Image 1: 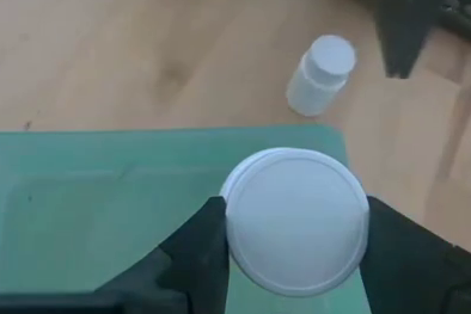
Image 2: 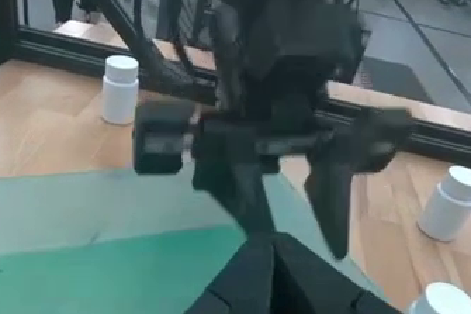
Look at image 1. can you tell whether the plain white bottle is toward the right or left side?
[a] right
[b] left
[a]

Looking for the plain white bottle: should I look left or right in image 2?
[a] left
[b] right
[a]

